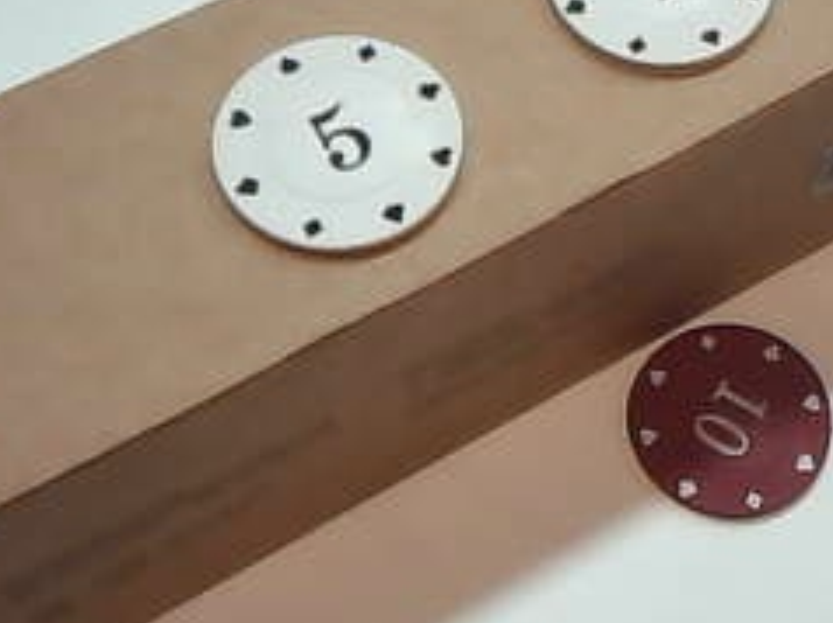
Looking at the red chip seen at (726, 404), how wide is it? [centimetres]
That'd be about 3.9 cm.
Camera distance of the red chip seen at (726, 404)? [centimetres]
Looks like 30.0 cm.
